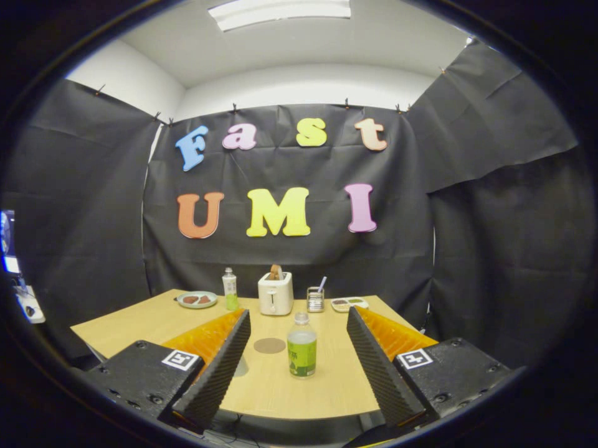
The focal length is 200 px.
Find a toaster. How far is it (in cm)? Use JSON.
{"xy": [275, 292], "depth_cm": 72.2}
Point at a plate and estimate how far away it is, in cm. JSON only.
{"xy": [196, 299], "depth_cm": 77.3}
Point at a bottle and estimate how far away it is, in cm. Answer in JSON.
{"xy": [303, 353], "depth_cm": 30.9}
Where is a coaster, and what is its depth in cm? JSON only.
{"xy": [270, 345], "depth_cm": 49.2}
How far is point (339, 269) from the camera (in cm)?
103.0
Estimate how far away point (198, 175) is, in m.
1.083
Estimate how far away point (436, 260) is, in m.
0.957
